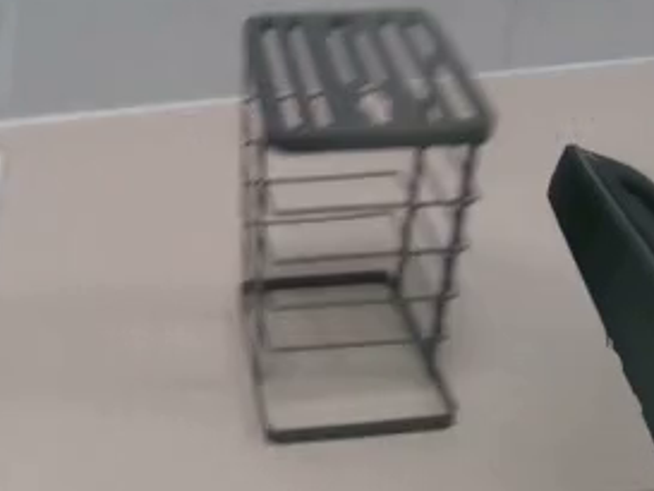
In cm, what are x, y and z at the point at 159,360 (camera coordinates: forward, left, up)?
(50.5, 11.1, -7.5)

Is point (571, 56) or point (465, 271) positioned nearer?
point (465, 271)

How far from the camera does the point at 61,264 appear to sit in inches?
23.34

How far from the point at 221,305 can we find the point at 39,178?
0.867ft

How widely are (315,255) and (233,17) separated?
32.9 centimetres

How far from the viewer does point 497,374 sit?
52.9 cm

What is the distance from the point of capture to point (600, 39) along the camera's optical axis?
0.998 m

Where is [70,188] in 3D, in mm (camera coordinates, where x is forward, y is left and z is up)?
(693, 236, 53)

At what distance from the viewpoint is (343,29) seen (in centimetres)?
44.5

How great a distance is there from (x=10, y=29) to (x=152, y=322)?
40.0 centimetres

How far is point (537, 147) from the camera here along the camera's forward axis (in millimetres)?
815

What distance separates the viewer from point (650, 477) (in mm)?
468

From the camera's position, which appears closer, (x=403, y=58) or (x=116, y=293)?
(x=403, y=58)

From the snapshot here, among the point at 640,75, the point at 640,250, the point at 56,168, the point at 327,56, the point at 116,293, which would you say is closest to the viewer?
the point at 640,250

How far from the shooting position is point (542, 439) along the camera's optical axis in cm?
48.2

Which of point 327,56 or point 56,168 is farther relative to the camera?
point 56,168

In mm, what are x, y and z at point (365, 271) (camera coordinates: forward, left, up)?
(601, -26, -20)

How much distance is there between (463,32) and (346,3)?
6.02 inches

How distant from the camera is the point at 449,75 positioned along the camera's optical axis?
1.383ft

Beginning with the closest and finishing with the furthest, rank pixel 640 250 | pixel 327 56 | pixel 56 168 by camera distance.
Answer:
pixel 640 250, pixel 327 56, pixel 56 168

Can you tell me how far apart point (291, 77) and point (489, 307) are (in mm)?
269

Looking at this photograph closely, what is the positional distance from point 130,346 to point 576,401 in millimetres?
285

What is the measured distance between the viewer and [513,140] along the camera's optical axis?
2.712 feet
